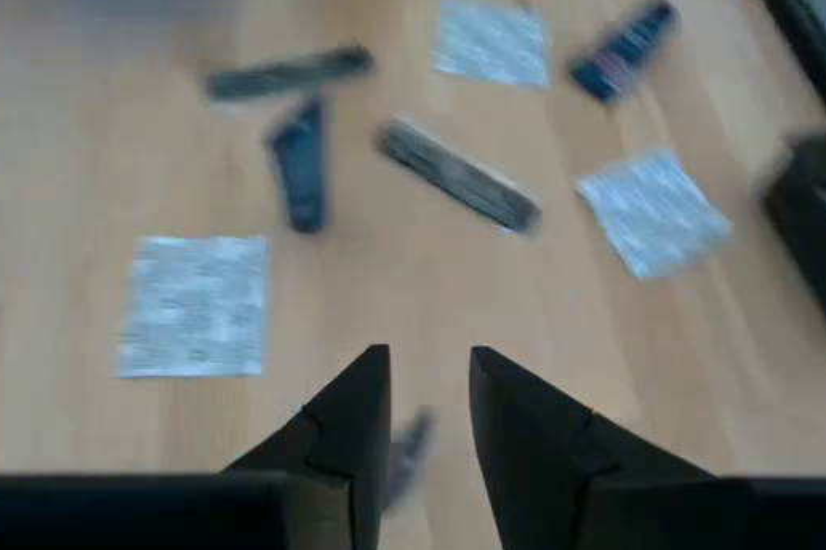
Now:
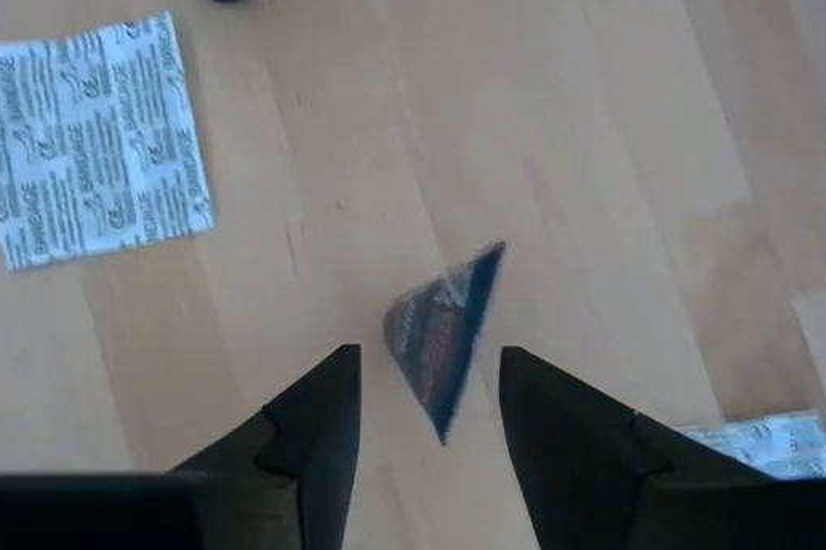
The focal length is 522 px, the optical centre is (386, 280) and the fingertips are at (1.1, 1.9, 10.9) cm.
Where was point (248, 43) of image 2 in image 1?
[312, 259]
